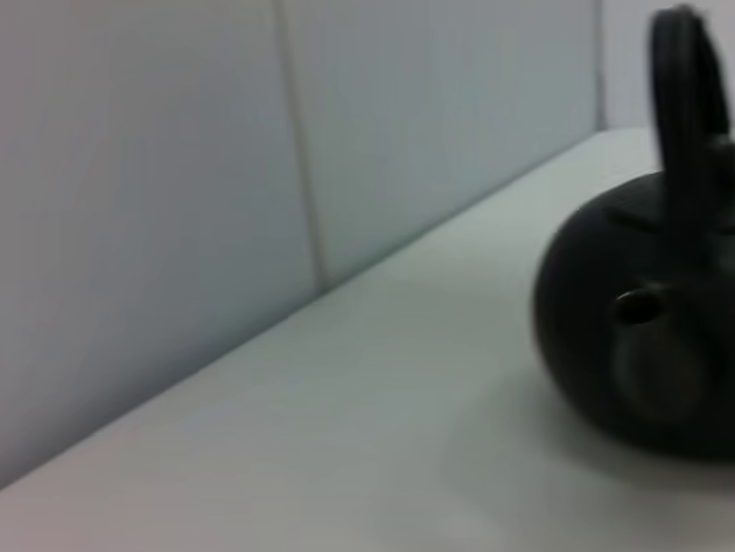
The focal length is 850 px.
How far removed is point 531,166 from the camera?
0.719m

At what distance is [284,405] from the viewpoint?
0.400m

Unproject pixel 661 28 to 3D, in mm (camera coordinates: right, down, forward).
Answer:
(98, -83, 288)

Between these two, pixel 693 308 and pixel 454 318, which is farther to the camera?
pixel 454 318

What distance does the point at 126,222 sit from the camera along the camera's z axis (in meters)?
0.410

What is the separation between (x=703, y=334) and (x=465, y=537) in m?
0.104

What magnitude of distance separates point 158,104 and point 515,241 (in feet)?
0.837

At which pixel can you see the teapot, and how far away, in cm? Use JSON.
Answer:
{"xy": [686, 311], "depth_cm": 27.3}

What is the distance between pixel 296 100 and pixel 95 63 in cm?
13.1

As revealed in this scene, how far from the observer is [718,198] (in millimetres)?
298

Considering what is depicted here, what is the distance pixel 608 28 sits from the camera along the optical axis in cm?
78.4

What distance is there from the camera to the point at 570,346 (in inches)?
12.23

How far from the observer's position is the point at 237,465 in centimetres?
35.7

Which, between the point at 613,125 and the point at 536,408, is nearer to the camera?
the point at 536,408

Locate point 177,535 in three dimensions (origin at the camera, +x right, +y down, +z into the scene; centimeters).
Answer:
(-7.1, 9.7, 31.8)

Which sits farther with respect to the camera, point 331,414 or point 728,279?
point 331,414

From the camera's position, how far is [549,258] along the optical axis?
332 mm

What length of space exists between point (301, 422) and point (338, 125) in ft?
0.687
